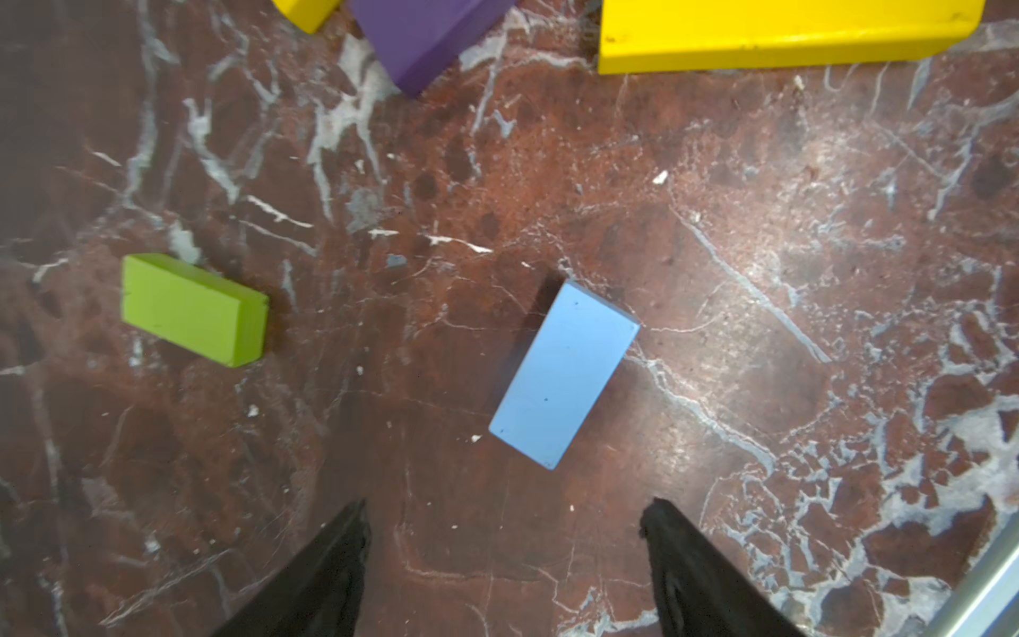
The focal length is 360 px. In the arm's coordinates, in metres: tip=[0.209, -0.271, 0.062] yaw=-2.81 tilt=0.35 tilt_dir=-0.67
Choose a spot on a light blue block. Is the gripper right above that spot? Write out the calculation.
Light blue block: at (566, 375)
Going straight down, the gripper lands at: (528, 441)
Gap right in the image: about 0.014 m
Gap up in the image: about 0.026 m
Image right, in the arm's axes = (cos(yaw), sin(yaw)) = (cos(-2.81), sin(-2.81)) = (-0.946, -0.326)
Image up, in the arm's axes = (-sin(yaw), cos(yaw)) = (0.326, -0.946)
Move = gap right * image right + gap up * image up = 0.014 * (-0.946, -0.326) + 0.026 * (0.326, -0.946) = (-0.005, -0.029) m
Goal = tip + move = (0.209, -0.271) + (-0.005, -0.029) = (0.204, -0.300) m
Length of the move = sqrt((-0.005)^2 + (-0.029)^2) = 0.029 m
Lined up (within 0.02 m)? 0.029 >= 0.02, so no
